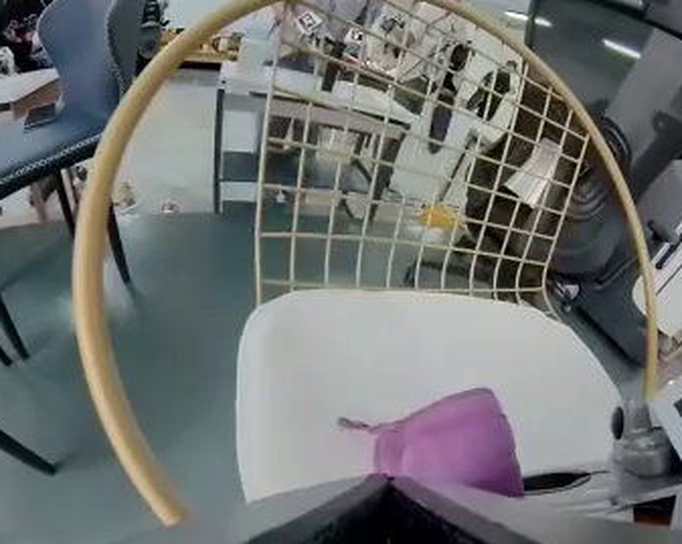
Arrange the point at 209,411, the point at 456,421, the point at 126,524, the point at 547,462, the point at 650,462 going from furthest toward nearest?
the point at 209,411 > the point at 126,524 > the point at 547,462 > the point at 456,421 > the point at 650,462

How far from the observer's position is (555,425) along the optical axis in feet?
0.767

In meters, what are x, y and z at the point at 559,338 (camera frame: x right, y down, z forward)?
(0.273, 0.076, 0.318)

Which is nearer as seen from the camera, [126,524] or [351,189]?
[126,524]

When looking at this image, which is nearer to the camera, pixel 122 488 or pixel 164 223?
pixel 122 488

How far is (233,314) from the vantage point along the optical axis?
2.632 ft

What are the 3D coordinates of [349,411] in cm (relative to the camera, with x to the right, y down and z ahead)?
(0.4, 9.6, 19.6)

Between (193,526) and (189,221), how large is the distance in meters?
1.187

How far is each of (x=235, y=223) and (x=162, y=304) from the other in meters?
0.490

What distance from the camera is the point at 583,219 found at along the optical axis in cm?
61.2

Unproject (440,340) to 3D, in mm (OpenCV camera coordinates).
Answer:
(100, 68, 292)

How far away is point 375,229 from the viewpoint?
135.0cm

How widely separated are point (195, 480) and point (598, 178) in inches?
42.57

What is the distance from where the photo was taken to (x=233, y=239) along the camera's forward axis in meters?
1.079

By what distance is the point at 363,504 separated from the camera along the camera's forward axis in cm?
7.5

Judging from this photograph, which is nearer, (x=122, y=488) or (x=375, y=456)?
(x=375, y=456)

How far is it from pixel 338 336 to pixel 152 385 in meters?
0.568

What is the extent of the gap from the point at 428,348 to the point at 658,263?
1438mm

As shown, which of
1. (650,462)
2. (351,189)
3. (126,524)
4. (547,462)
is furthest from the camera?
(351,189)

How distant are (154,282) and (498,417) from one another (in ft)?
2.994

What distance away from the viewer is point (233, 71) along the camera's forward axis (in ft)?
2.955

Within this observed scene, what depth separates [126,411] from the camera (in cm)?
9.9

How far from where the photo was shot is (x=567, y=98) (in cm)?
29.8
